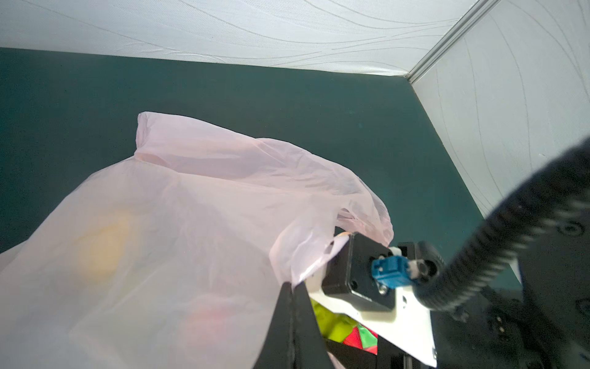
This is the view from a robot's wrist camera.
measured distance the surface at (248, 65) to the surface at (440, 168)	0.585 m
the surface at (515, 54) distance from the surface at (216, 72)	0.723 m
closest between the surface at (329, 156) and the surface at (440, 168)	the surface at (329, 156)
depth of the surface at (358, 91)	0.593 m
